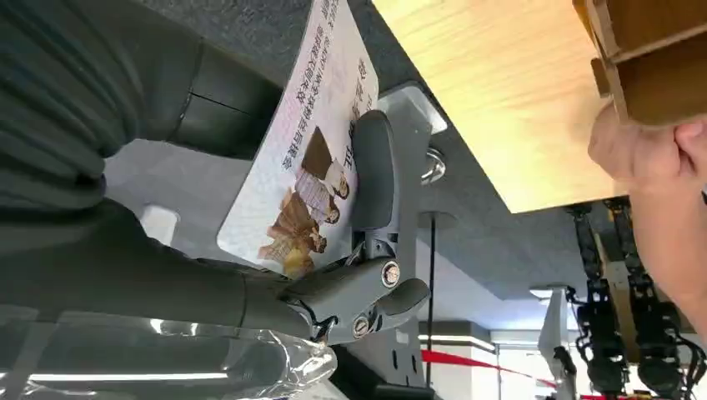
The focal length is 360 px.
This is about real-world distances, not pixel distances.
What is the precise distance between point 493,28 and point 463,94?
7.0 centimetres

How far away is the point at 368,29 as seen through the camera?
1.127m

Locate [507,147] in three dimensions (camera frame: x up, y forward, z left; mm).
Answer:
(59, 392, -167)

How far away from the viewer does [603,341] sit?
156.6cm

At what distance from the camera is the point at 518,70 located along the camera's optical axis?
29.9 cm

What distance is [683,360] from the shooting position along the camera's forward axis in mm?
1394

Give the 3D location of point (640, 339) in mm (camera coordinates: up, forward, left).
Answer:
(-578, 1501, -1205)

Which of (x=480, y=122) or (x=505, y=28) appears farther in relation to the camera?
(x=480, y=122)

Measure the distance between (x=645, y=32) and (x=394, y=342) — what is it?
0.951 meters

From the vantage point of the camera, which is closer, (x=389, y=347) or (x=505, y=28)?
(x=505, y=28)

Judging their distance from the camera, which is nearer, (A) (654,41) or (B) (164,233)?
(A) (654,41)

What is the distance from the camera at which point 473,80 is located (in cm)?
31.3

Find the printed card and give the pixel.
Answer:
(303, 157)

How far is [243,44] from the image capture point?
1.224m

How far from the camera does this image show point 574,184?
1.432 feet

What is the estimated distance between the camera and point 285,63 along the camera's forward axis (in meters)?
1.281

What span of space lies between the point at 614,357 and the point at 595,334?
111mm

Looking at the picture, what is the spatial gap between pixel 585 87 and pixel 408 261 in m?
0.938
